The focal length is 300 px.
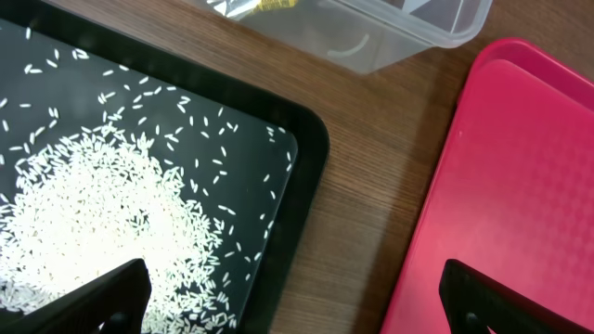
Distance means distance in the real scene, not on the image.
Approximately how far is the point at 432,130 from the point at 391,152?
1.76 inches

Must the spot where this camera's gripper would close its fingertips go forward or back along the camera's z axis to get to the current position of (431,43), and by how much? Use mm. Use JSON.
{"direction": "forward", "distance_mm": 52}

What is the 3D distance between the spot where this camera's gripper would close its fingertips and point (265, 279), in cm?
12.5

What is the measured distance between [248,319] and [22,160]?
0.580 ft

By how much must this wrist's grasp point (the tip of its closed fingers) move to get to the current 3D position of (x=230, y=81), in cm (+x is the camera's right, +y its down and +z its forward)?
(-3.8, -8.4, 7.9)

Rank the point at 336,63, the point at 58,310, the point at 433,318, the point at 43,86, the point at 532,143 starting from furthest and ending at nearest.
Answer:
the point at 532,143, the point at 433,318, the point at 336,63, the point at 43,86, the point at 58,310

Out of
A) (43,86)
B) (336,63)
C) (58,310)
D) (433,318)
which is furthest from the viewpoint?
(433,318)

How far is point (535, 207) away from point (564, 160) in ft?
0.19

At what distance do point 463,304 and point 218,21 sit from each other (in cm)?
21.7

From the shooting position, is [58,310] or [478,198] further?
[478,198]

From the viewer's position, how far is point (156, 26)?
202 mm

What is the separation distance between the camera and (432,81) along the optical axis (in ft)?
0.84

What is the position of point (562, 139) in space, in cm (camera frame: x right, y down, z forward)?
(26.0, -2.8, 29.2)

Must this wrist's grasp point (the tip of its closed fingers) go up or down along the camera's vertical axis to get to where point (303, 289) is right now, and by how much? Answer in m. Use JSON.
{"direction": "down", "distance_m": 0.061}

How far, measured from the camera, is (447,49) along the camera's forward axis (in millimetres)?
259

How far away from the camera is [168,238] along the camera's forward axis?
0.20 meters

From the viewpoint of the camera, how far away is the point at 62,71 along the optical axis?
0.614 ft

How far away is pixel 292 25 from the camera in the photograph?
0.20 metres

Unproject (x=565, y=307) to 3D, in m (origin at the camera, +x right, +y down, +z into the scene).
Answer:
(0.269, 0.140, 0.299)

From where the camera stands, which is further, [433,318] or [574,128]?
[574,128]

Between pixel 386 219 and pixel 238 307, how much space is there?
134mm

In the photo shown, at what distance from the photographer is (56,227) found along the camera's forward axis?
0.614ft

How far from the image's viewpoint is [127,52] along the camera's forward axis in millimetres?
179

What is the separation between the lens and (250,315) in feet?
0.70

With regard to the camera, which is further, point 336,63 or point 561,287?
point 561,287

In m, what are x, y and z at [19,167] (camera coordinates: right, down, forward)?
(-0.170, 0.000, 0.182)

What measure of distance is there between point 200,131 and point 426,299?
0.763 ft
